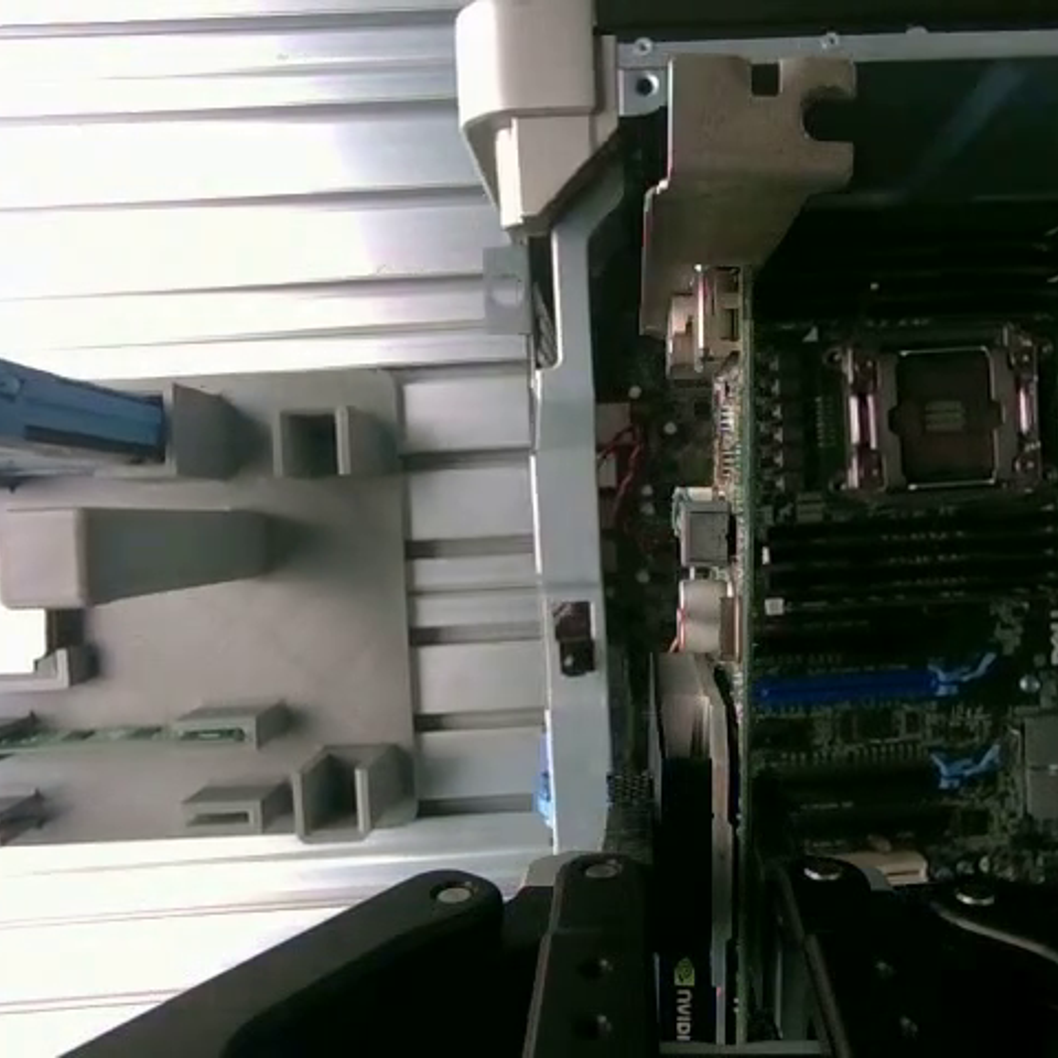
If the left and right halves of the photo were swapped, would the part of the motherboard at (984, 413) end up in the right half? Format: JSON Answer: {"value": "no"}
Is it true that the part of the motherboard at (984, 413) is anywhere but the left half of the image? Format: JSON Answer: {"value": "yes"}
